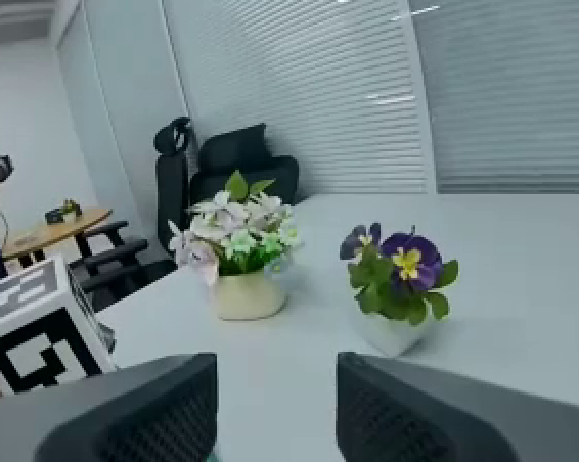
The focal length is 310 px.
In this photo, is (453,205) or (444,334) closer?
(444,334)

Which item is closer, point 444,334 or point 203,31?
point 444,334

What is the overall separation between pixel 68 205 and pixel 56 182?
1.394 metres

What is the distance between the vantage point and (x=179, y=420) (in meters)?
0.083

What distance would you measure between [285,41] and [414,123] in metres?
0.511

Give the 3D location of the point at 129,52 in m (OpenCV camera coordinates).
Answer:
(-0.952, -1.064, 1.535)

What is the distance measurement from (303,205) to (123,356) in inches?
28.10

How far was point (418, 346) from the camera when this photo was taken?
1.150ft

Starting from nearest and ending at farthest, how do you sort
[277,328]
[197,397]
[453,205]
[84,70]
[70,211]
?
1. [197,397]
2. [277,328]
3. [453,205]
4. [70,211]
5. [84,70]

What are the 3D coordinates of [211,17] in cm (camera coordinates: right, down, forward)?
(-31.1, -87.0, 106.8)

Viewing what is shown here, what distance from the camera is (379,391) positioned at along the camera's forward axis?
0.278 ft

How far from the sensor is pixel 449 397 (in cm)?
7.2

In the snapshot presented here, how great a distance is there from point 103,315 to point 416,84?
0.934 m

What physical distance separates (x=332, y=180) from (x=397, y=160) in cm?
24.4

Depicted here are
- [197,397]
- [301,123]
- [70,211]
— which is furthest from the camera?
[70,211]

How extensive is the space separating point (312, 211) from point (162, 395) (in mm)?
862

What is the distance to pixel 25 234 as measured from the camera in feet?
5.490

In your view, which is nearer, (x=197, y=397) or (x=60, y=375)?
(x=197, y=397)

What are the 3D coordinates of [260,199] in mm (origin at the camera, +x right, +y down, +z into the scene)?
(-45, -50, 486)

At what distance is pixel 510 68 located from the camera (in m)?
0.602

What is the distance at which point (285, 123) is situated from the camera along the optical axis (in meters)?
1.070

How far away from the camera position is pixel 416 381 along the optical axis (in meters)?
0.084

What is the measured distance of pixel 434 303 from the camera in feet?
0.988
